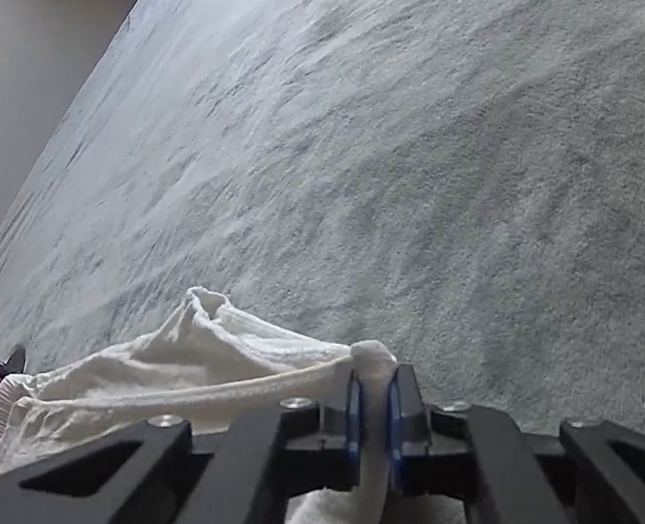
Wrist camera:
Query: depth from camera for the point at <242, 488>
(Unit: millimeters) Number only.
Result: 72
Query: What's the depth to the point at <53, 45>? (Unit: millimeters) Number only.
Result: 2090
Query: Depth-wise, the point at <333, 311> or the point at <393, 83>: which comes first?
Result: point at <333, 311>
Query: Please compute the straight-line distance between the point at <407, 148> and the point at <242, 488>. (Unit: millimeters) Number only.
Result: 179
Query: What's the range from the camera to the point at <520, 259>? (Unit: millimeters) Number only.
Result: 161
